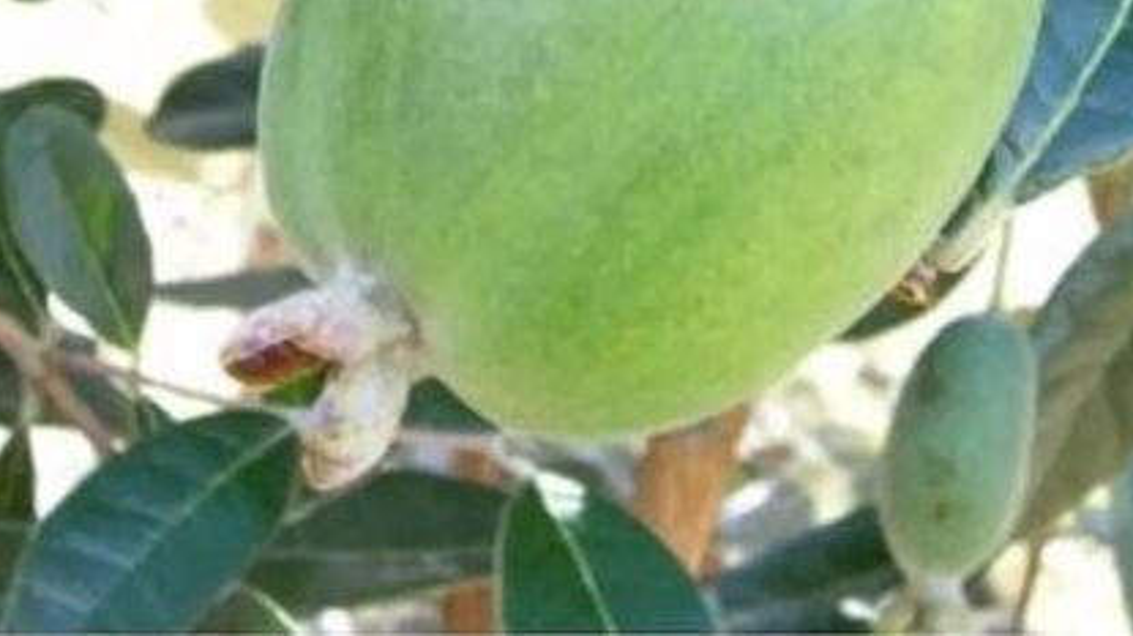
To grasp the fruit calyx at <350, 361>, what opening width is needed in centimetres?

1.3cm

